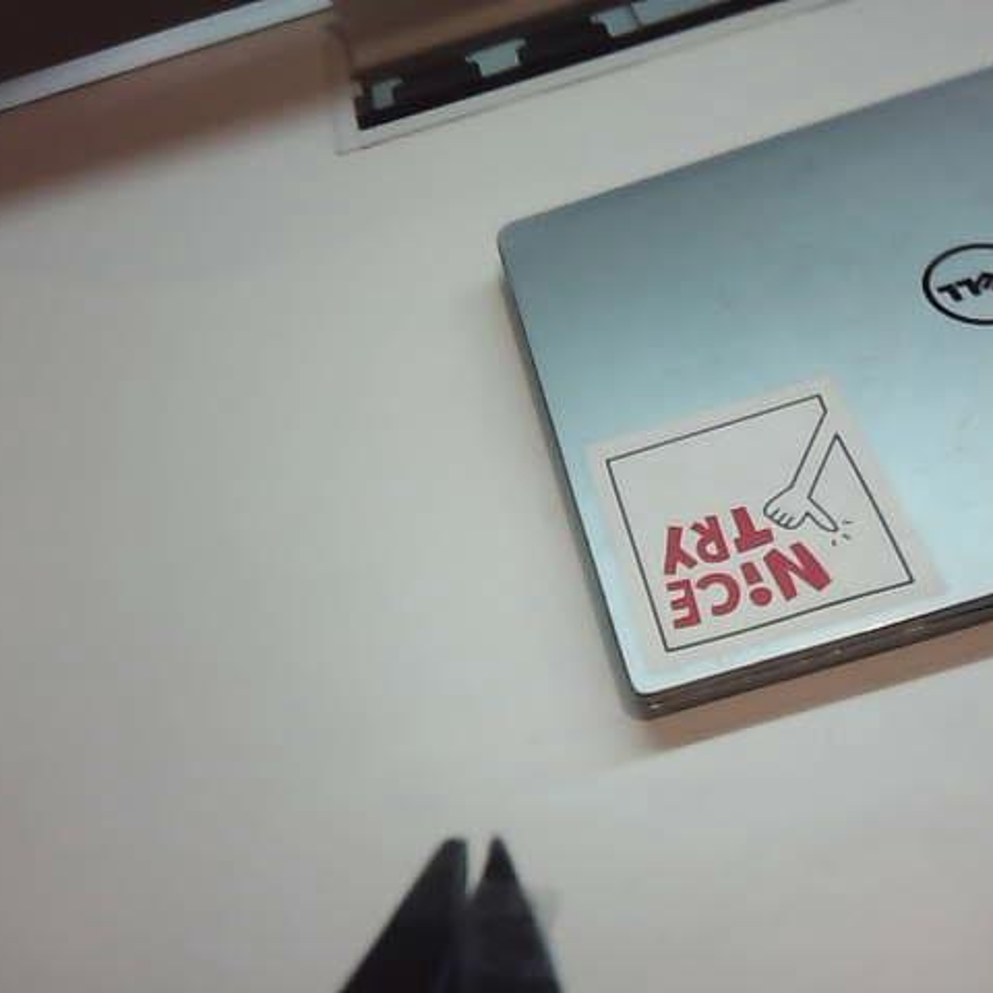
**Question:** In the image, to move the laptop to the white sticker, is the direction down or up?
**Answer:** down

**Question:** Does the white sticker come in wider than 20cm?
**Answer:** no

**Question:** With the wrist camera held in place, toward which side should the laptop be moved to centre it horizontally in the image?
**Answer:** left

